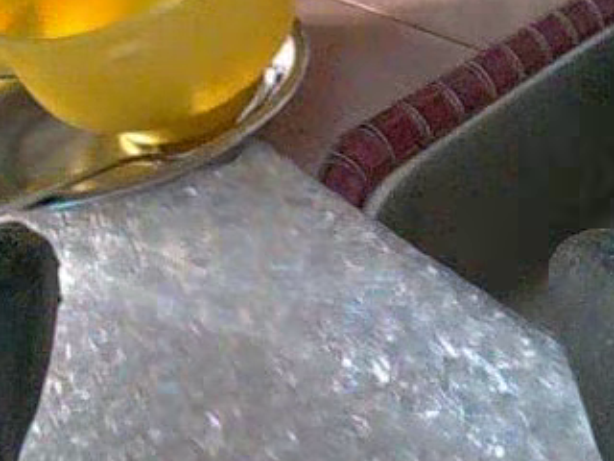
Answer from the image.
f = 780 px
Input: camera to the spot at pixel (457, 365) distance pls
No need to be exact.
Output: 0.16m
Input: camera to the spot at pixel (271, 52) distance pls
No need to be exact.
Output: 0.26m
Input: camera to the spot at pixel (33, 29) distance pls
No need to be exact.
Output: 0.29m
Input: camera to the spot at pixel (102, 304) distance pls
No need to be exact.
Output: 0.19m
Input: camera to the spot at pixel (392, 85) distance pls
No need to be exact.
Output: 0.31m
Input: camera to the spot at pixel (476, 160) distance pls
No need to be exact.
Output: 0.33m
